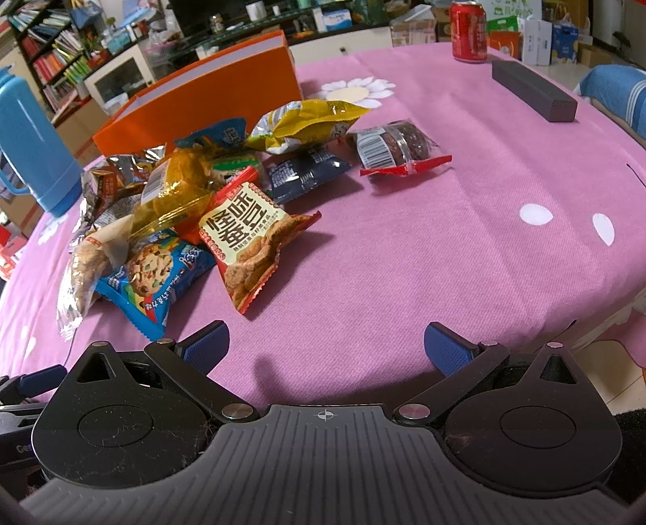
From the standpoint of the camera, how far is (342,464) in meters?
0.045

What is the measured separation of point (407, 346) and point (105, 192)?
0.907ft

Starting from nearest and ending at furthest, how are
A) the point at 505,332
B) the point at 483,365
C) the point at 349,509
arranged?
1. the point at 349,509
2. the point at 483,365
3. the point at 505,332

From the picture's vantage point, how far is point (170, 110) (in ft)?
0.970

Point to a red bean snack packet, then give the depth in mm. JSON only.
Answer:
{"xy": [250, 238], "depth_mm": 197}

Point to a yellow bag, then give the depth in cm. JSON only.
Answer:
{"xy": [311, 120], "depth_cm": 22.5}

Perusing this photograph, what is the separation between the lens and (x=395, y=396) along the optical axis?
152mm

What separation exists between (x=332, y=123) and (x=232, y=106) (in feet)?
0.510

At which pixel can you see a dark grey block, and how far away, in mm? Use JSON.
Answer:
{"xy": [533, 94], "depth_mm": 270}

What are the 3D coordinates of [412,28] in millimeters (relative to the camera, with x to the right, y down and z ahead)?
(448, -1213, 1246)

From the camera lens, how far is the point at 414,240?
0.199 m

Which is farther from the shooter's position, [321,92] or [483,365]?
[321,92]

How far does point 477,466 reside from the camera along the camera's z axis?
41mm

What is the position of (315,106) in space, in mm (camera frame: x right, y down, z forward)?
(-12, -122, 230)

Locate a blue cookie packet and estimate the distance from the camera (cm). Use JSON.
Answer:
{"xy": [157, 278], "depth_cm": 18.1}

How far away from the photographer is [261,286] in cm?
18.4

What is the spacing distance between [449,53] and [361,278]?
51.9 centimetres

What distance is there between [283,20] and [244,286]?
1747mm

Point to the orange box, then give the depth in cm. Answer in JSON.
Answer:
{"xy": [202, 101], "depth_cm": 29.7}

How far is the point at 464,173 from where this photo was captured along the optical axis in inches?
9.09

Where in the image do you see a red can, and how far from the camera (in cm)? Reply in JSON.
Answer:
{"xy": [468, 30], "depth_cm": 35.6}

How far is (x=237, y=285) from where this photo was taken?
182 millimetres

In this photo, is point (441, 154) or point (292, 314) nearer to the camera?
point (292, 314)
